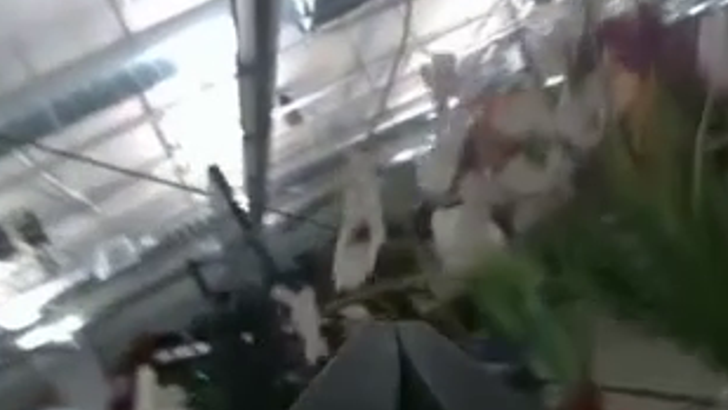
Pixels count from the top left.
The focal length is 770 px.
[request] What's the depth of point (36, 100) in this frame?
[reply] 392 centimeters
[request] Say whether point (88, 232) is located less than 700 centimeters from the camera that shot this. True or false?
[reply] True
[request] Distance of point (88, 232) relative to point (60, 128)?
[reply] 62 centimeters
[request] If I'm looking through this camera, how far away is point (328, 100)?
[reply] 428 centimeters
